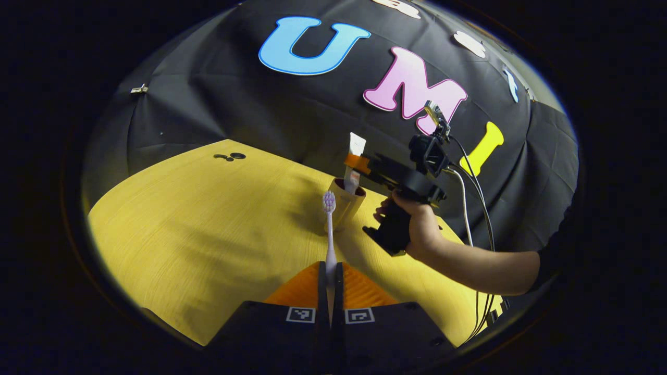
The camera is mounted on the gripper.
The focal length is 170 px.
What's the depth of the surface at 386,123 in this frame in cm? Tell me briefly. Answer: Roughly 46.2 cm from the viewpoint.
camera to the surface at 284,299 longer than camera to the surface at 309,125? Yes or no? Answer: No.
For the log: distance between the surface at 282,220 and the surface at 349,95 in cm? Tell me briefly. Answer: About 42.5 cm apart.
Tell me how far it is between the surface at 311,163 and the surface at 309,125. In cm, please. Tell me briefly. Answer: Estimated: 15.6 cm.
